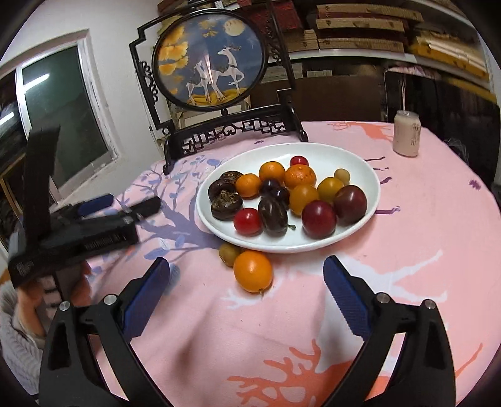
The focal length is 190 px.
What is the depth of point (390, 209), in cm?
20.2
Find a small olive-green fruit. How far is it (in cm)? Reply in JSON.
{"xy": [229, 254], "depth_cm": 19.2}
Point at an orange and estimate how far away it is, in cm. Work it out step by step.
Location: (253, 270)
Edge pixels: (236, 279), (271, 263)
Size in the image = sqrt((271 - 236)^2 + (279 - 263)^2) = 38 px
Physical size: about 3.5 cm
Depth = focal length * physical size / size in the image = 190 * 3.5 / 38 = 17.5 cm
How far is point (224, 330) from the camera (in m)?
0.144
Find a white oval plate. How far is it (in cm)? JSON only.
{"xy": [359, 169], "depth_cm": 25.1}
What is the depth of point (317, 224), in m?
0.181
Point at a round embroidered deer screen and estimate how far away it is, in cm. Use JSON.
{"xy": [213, 56], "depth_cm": 37.9}
